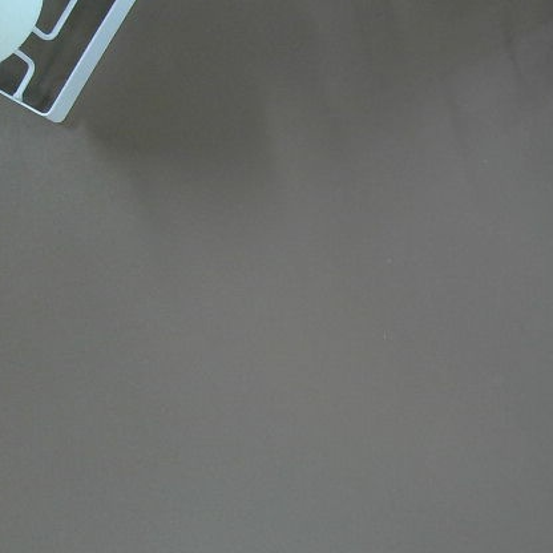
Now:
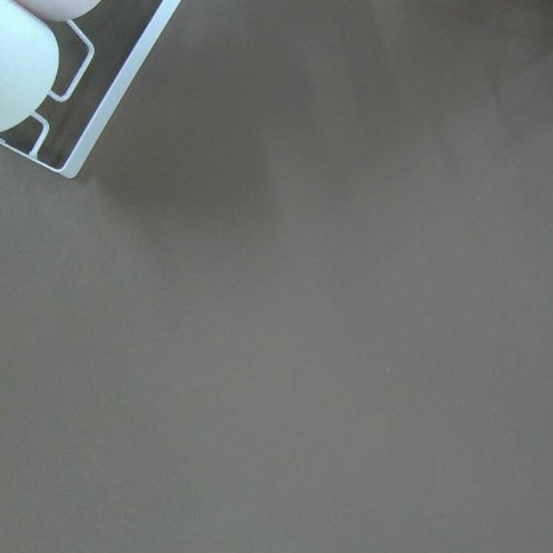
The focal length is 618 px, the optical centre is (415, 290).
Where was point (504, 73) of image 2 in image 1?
[520, 28]
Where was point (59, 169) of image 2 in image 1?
[45, 112]
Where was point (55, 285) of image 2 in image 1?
[41, 235]
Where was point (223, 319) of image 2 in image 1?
[217, 278]
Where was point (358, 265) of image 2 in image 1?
[358, 226]
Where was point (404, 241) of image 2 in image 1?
[408, 203]
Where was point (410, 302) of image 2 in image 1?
[411, 267]
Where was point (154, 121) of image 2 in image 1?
[147, 65]
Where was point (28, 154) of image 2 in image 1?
[12, 96]
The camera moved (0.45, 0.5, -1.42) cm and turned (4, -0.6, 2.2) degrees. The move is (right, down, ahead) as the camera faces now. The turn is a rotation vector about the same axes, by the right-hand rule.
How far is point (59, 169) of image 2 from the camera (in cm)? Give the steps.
In image 1: (45, 112)
Lens distortion: small
Corrected for the turn = (45, 112) rotated by (-4, 0.6, -2.2) degrees = (54, 173)
Disparity in x = 54 - 59 = -5 px, too small to triangulate
Depth by eye ≈ 40.4 cm
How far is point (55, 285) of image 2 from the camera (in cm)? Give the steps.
In image 1: (41, 235)
Lens distortion: small
Corrected for the turn = (41, 235) rotated by (-4, 0.6, -2.2) degrees = (50, 293)
Disparity in y = 293 - 285 = 8 px, too small to triangulate
Depth by eye ≈ 40.5 cm
